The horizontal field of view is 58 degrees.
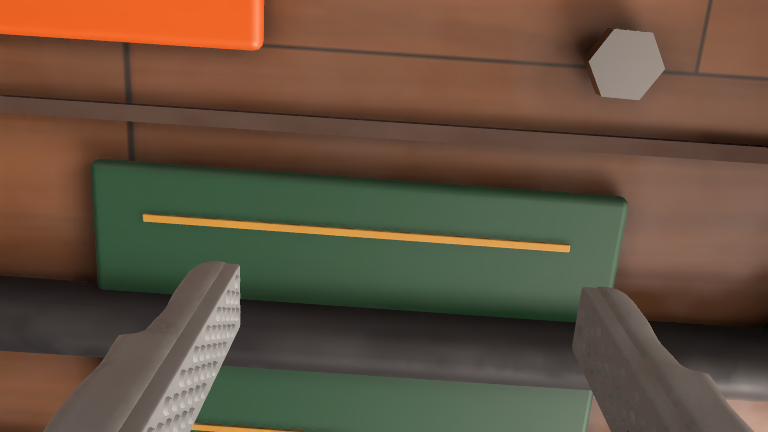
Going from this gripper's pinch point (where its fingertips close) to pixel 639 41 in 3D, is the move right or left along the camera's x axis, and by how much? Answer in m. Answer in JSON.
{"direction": "right", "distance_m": 0.080}

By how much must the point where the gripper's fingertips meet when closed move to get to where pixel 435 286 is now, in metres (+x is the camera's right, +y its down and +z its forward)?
(0.014, 0.005, 0.099)

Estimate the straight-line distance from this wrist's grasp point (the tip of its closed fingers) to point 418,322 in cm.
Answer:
10.0

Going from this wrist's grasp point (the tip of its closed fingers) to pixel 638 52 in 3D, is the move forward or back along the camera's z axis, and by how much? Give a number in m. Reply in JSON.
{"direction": "forward", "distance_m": 0.066}

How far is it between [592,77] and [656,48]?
0.073ft

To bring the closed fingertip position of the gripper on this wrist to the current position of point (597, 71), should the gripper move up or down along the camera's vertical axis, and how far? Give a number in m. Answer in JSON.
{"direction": "up", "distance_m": 0.071}

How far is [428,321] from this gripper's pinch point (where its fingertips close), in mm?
101

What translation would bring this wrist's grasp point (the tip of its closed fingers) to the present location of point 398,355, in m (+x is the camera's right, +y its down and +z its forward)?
(0.000, 0.031, 0.094)

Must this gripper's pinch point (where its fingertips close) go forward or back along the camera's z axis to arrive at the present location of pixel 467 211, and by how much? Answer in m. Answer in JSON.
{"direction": "forward", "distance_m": 0.089}

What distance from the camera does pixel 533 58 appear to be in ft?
0.809

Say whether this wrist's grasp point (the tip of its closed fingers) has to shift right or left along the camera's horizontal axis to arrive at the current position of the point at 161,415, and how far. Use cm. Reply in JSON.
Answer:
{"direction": "left", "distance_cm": 4.1}

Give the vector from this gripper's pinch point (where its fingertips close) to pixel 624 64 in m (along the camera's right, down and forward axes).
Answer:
(0.076, -0.073, 0.068)

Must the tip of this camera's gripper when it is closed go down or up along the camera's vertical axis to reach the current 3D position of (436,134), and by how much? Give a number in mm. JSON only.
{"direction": "up", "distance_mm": 51}

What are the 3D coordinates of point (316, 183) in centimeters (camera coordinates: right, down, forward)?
(-2.5, -1.2, 25.5)

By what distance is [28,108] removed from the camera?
9.95 inches

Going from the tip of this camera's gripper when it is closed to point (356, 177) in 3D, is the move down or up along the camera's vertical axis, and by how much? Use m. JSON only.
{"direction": "up", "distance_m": 0.036}

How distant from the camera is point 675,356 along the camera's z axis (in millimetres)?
262

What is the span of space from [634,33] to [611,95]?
0.070 feet

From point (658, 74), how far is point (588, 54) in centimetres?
2.4

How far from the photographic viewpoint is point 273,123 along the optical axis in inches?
9.93
